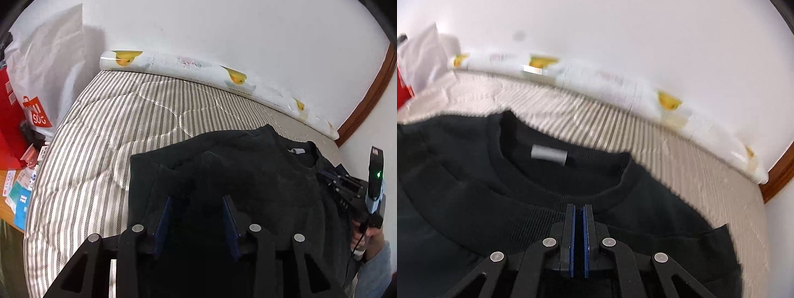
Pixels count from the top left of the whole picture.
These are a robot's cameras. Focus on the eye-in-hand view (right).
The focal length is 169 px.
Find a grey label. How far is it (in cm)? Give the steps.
Pixel: (549, 155)
Opposite edges: (531, 150), (566, 158)
Size in the image = √((566 - 531)² + (158 - 150)²) = 36 px
Physical size ≈ 4.0 cm
Distance from the camera = focal length · physical size / size in the image = 169 · 4.0 / 36 = 18.8 cm
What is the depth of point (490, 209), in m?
0.136
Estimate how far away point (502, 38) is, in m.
0.282
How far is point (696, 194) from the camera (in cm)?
19.6
